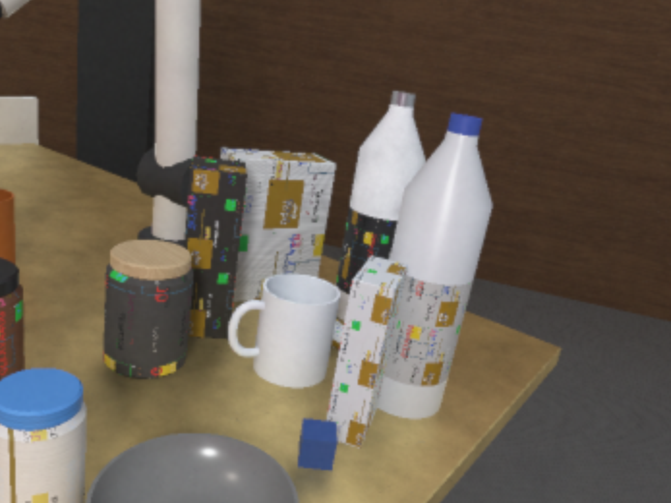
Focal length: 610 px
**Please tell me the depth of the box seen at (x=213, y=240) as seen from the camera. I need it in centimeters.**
69.5 centimetres from the camera.

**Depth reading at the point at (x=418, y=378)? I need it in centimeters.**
62.8 centimetres.

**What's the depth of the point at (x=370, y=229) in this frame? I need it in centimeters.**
Approximately 79.8 centimetres.

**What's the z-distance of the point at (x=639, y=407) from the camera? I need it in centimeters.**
I'd estimate 219.1 centimetres.

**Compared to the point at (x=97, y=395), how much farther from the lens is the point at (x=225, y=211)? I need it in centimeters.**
Roughly 9.6 centimetres.

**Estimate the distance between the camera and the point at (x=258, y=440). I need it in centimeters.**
I'd estimate 56.6 centimetres.

